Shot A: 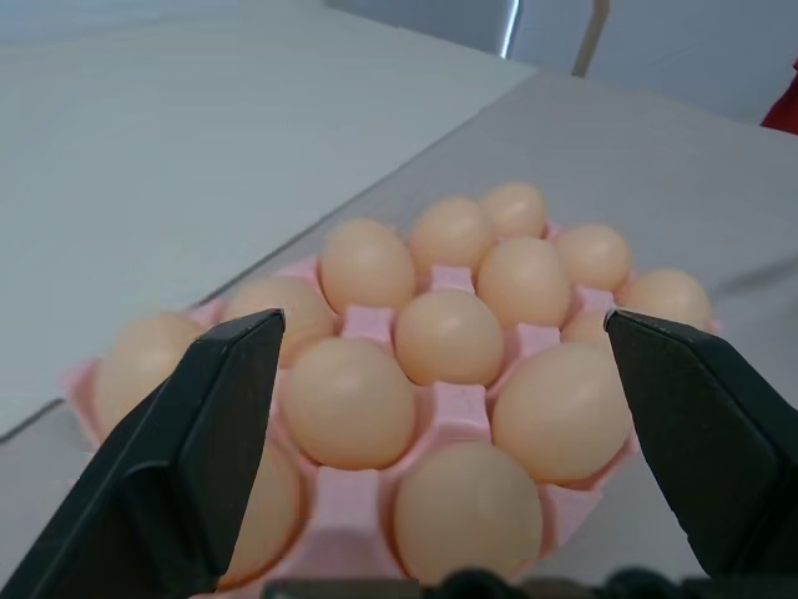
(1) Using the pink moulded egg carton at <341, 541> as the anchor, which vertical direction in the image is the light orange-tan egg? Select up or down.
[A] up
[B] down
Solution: [A] up
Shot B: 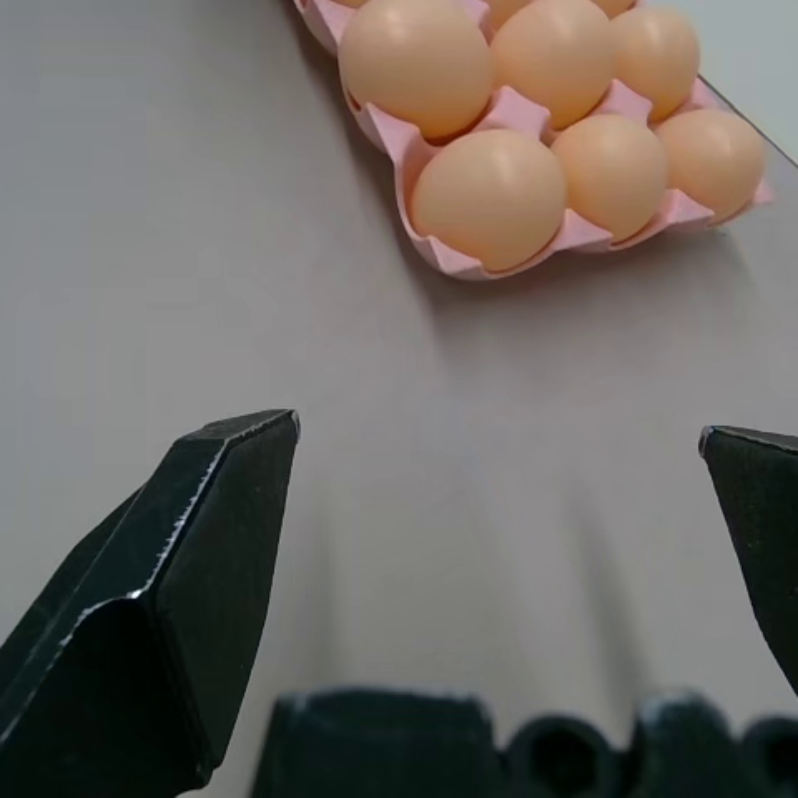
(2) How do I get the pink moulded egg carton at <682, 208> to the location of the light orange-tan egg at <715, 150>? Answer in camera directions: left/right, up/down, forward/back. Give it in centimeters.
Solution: right 1.2 cm, up 2.0 cm, forward 0.2 cm
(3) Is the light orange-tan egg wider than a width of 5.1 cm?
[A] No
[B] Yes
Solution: [A] No
